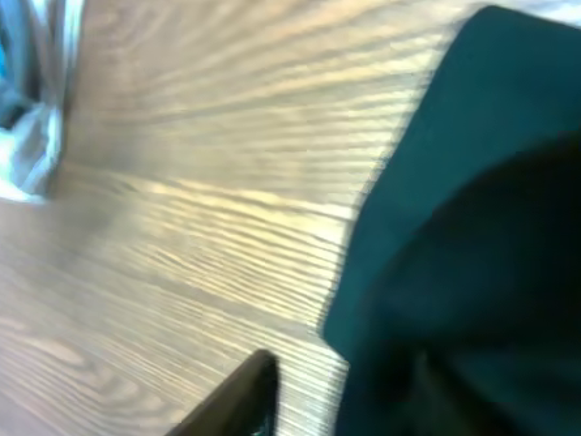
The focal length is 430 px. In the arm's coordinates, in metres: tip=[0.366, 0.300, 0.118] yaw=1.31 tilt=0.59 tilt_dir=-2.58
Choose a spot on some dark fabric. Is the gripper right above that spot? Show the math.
Dark fabric: pixel (555, 264)
Where the gripper would land: (448, 289)
Gap right in the picture ≈ 0.042 m
Gap up in the picture ≈ 0.013 m
Picture right, in the arm's axes = (cos(yaw), sin(yaw)) = (cos(1.31), sin(1.31)) = (0.258, 0.966)
Picture up, in the arm's axes = (-sin(yaw), cos(yaw)) = (-0.966, 0.258)
Move = gap right * picture right + gap up * picture up = 0.042 * (0.258, 0.966) + 0.013 * (-0.966, 0.258) = (-0.002, 0.044) m
Target = tip + move = (0.366, 0.300) + (-0.002, 0.044) = (0.364, 0.344) m
Length of the move = sqrt((-0.002)^2 + 0.044^2) = 0.044 m
Lined up (within 0.02 m)? 0.044 >= 0.02, so no
